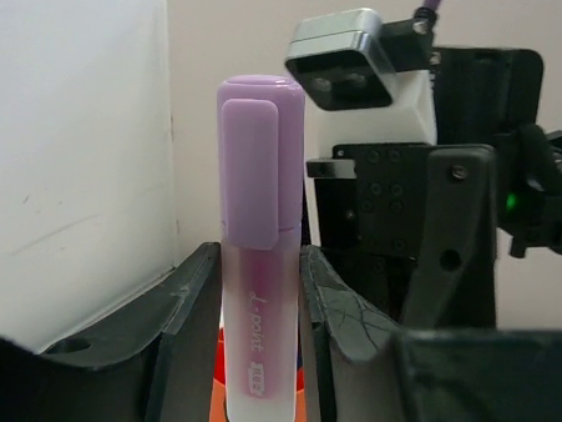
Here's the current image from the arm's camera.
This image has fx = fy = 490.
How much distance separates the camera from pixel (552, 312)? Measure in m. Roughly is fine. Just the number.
0.77

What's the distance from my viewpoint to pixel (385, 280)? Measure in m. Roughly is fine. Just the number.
0.22

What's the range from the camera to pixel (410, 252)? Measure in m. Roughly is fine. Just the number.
0.21

